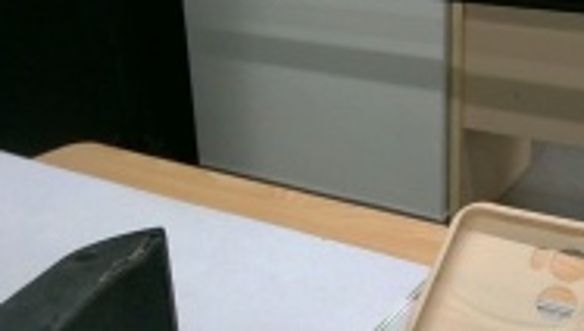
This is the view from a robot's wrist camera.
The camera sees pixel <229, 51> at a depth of 193cm.
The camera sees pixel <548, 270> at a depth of 31cm.
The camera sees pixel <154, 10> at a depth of 170cm.
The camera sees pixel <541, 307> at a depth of 30cm.
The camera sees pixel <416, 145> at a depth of 167cm.
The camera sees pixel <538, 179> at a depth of 201cm.
